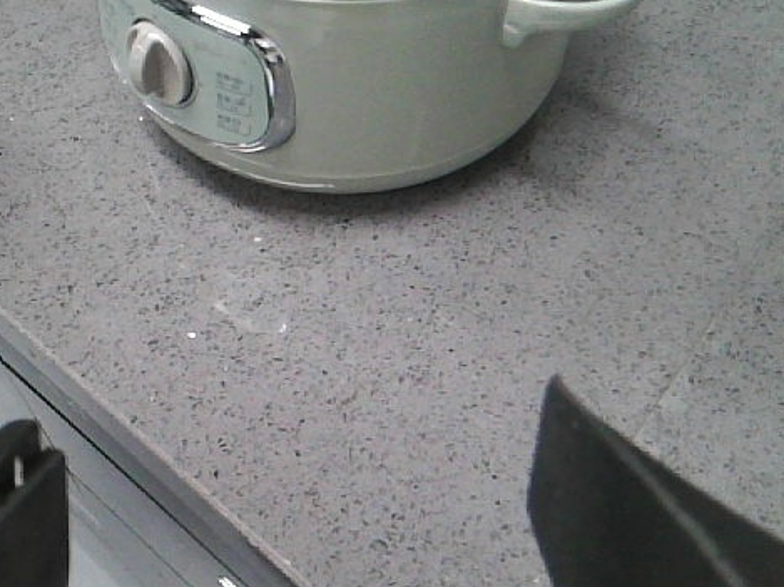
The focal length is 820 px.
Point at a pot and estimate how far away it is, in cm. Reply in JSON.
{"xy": [303, 87], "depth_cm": 35.0}
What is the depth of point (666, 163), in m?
0.440
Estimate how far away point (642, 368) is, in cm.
36.6
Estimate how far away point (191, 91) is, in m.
0.367
